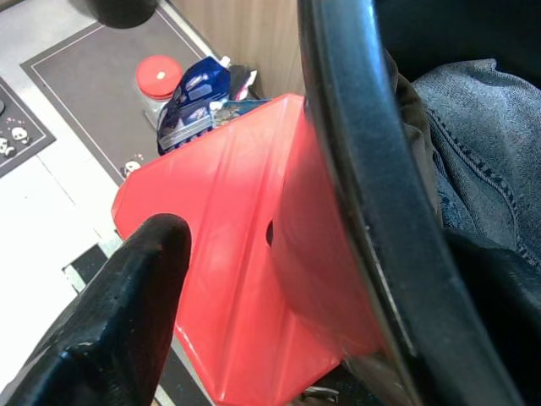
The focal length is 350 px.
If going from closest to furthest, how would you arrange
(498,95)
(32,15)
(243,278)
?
1. (498,95)
2. (243,278)
3. (32,15)

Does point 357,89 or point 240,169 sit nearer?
point 357,89

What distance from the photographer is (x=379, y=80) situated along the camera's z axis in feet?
0.20

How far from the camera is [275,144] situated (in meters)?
0.36

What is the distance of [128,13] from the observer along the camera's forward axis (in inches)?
33.25

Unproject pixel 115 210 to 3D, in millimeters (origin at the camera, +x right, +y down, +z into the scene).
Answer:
(-159, 6, 332)

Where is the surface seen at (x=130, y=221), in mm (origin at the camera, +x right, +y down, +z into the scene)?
(-142, 17, 330)

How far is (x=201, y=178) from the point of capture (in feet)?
1.13

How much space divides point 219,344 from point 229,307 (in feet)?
0.11

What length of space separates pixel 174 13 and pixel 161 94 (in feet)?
0.82

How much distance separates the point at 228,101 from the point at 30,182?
50.9cm

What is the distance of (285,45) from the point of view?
0.71 meters

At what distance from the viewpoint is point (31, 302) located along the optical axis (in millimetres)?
716

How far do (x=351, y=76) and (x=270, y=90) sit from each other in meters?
0.90

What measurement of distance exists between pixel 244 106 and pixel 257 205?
0.52m

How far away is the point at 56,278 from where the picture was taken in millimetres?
734

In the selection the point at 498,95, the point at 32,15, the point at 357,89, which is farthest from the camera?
the point at 32,15

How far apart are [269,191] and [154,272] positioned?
27.8cm

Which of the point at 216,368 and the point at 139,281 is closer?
the point at 139,281

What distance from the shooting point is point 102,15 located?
0.86m

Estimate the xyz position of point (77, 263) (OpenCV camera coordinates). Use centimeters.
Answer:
(-43.0, 12.9, 72.5)

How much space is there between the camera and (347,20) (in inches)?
2.51

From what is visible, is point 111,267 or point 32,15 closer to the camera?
point 111,267
